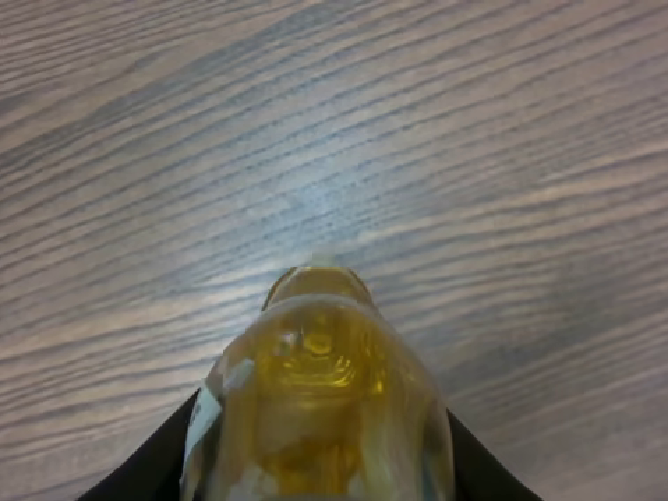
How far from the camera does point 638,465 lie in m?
0.223

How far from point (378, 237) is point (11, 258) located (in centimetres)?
18.2

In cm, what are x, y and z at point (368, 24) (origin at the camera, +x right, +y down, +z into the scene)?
(1.7, -11.4, 22.9)

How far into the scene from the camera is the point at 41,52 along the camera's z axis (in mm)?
222

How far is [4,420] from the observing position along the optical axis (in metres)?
0.212

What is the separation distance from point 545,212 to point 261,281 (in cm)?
14.4

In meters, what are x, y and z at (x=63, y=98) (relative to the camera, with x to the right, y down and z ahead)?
(-0.137, -0.077, 0.221)

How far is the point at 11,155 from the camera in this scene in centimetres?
21.9

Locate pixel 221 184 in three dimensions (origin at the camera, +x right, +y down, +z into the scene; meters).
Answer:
(-0.056, -0.032, 0.222)

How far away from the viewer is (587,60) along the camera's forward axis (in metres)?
0.232

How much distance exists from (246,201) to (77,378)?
120 millimetres

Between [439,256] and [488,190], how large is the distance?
41mm

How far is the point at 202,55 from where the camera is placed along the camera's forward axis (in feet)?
0.739

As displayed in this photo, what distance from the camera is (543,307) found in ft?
0.740

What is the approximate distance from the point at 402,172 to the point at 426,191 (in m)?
0.015

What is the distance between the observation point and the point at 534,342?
224 millimetres

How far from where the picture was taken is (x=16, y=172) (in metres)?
0.219

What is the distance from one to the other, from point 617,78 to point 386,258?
0.148 metres
